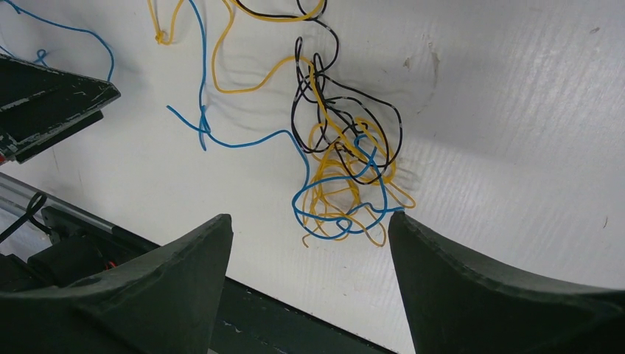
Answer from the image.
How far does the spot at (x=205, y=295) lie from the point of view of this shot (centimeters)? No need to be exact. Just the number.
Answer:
11
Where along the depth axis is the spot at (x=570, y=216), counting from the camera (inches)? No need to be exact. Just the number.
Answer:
7
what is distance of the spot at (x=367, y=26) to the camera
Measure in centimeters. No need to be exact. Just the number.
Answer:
19
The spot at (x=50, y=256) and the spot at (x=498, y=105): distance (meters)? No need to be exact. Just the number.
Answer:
0.48
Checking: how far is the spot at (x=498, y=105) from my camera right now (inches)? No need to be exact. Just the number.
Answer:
7
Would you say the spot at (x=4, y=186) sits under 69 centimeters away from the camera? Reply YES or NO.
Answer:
YES
